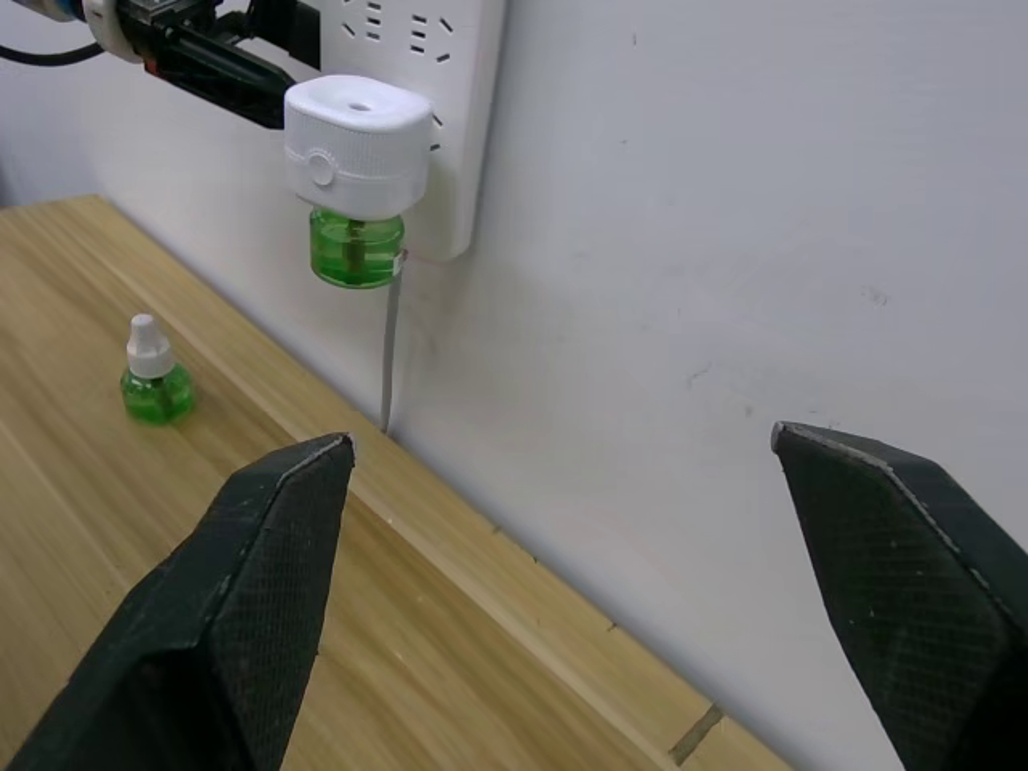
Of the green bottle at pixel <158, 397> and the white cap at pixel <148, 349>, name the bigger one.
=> green bottle
